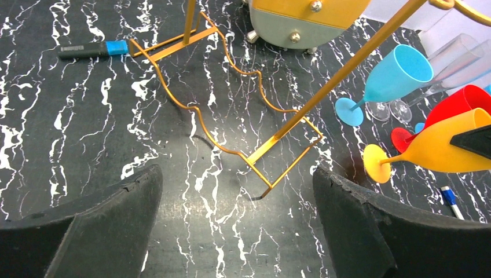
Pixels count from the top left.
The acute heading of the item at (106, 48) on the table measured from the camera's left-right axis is 24°.
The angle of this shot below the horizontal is 58°.
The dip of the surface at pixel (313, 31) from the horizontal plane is 89°.
